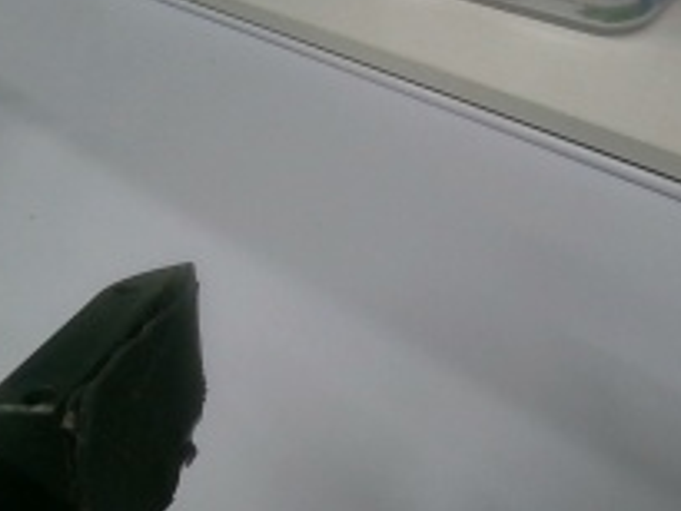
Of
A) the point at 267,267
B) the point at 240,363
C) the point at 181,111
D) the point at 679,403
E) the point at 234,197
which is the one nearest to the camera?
the point at 679,403

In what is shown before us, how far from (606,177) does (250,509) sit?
137 millimetres

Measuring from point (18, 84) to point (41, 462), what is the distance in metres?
0.268

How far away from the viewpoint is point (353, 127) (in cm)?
24.7

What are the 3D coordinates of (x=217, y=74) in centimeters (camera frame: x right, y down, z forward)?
(-4.7, -6.9, 28.3)

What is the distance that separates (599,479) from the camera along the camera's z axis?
15.0 centimetres

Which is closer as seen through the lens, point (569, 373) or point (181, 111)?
point (569, 373)

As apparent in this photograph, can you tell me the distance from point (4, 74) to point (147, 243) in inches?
5.28

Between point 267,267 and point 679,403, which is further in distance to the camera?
point 267,267

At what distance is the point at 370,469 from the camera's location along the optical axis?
16.2 centimetres

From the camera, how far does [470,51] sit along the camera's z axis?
0.791ft

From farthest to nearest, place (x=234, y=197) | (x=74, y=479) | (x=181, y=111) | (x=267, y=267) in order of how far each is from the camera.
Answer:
(x=181, y=111)
(x=234, y=197)
(x=267, y=267)
(x=74, y=479)

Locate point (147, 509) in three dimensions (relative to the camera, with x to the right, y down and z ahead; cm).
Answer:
(-2.2, 2.9, 8.2)

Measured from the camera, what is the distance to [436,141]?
0.773 ft

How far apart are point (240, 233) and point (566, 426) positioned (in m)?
0.111

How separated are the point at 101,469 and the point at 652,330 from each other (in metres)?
0.143

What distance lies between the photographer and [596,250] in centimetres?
19.3

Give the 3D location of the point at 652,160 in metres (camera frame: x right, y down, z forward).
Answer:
(0.089, -0.027, 0.200)

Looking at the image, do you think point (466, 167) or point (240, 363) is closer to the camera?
point (240, 363)

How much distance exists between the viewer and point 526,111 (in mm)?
222

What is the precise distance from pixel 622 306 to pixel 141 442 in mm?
137

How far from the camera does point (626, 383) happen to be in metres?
0.165

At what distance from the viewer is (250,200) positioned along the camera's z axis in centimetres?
23.0
